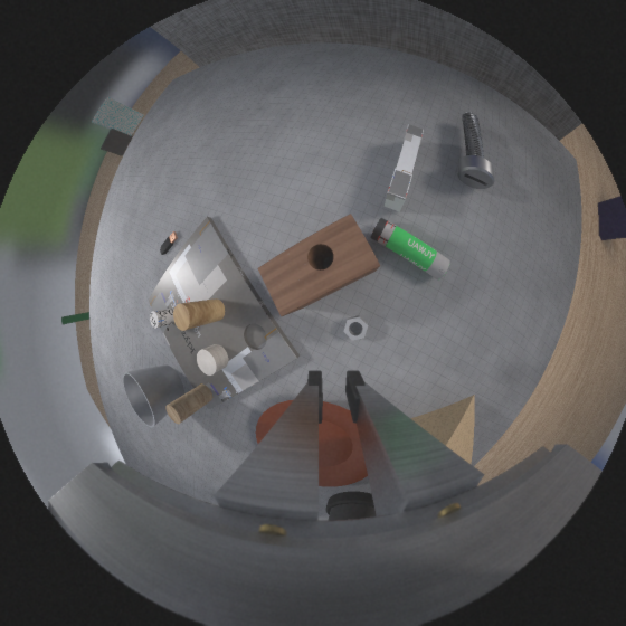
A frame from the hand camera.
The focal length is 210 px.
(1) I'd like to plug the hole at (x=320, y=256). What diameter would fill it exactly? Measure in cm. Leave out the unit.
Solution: 1.8
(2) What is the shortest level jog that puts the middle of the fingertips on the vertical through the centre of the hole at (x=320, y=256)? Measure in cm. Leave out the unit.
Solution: 7.5
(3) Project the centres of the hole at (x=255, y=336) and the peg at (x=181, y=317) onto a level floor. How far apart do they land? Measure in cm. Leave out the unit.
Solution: 5.7
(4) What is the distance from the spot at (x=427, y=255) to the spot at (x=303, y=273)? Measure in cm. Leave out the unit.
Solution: 10.1
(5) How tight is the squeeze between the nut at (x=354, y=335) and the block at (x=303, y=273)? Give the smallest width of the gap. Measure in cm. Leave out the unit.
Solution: 2.7
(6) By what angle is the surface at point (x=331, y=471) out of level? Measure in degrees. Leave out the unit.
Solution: 23
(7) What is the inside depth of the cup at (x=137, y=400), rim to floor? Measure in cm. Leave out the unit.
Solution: 6.9
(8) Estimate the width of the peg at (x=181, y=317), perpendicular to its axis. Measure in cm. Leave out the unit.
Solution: 2.5
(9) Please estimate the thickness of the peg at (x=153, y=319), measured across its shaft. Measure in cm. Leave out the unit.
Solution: 2.2
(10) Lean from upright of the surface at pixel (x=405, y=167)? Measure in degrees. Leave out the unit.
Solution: 90
